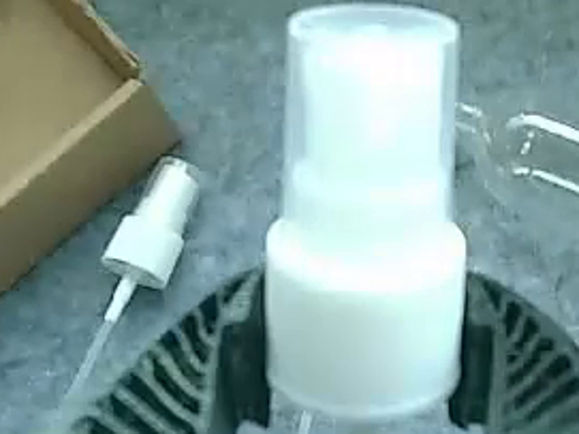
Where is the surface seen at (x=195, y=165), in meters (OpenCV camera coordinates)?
(-0.034, -0.019, 0.354)

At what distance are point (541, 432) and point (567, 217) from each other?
0.730ft

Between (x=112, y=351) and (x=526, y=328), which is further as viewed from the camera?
(x=112, y=351)

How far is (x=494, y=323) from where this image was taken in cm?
11.7

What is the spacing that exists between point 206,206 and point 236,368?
23.4 centimetres

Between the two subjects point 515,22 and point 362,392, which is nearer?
point 362,392

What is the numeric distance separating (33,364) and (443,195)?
25.8 cm

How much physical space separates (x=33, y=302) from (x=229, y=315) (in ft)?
0.809

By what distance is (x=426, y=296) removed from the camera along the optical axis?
10.9 cm

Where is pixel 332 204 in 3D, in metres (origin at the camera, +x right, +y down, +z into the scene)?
(0.005, -0.001, 0.107)

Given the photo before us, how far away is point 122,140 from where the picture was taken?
33.2 cm

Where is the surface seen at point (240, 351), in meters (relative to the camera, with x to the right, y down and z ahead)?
(-0.006, 0.016, 0.116)

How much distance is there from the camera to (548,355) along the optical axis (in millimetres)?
109

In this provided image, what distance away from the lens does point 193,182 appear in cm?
33.9

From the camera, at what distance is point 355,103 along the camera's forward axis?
0.337 ft

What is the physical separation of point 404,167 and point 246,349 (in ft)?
0.097

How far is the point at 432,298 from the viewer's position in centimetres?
10.9

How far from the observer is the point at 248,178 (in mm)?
347

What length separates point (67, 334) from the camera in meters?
0.342

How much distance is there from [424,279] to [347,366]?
0.013m
